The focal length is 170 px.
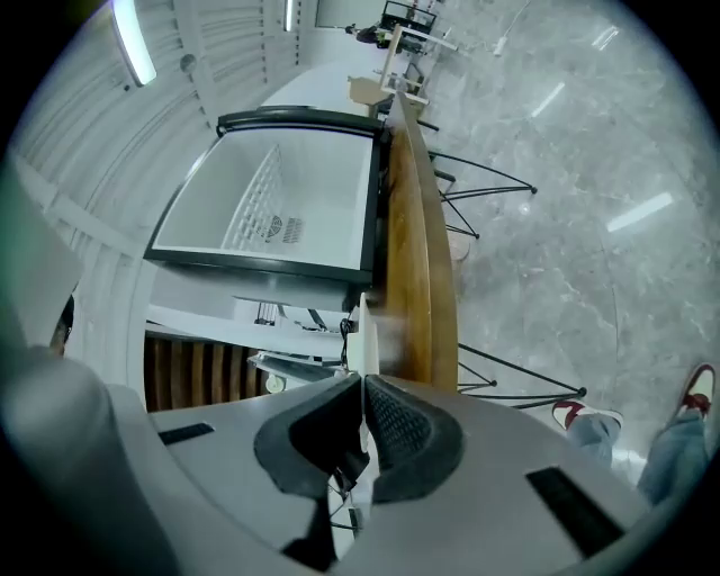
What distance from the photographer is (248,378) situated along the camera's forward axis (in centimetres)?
341.5

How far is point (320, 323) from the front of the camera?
2.348 m

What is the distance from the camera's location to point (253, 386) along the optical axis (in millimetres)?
3411

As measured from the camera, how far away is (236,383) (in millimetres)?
3063

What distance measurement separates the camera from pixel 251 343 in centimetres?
171.7

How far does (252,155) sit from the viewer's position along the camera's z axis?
0.547 meters

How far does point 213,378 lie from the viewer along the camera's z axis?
2668 millimetres

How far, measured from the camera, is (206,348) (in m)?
2.601
